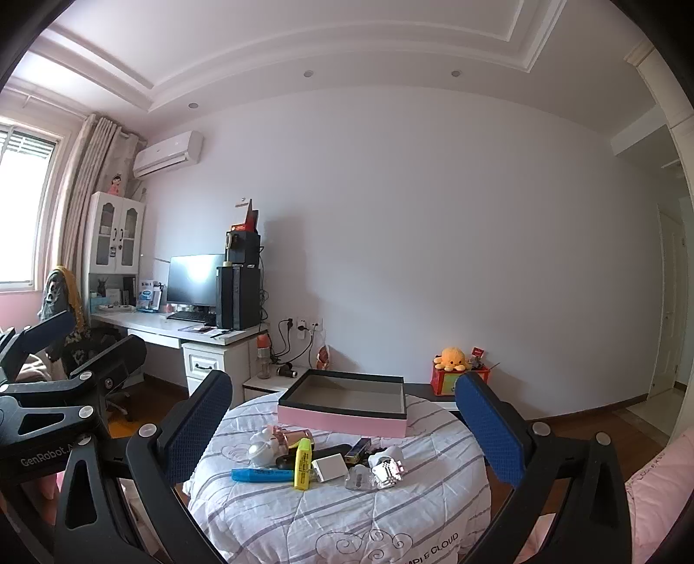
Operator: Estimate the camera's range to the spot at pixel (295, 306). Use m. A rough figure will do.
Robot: 1.73 metres or so.
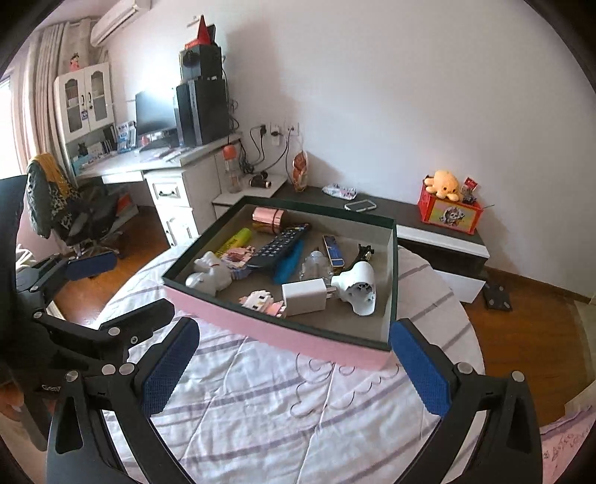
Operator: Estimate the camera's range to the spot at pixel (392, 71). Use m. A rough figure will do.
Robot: 0.78 metres or so.
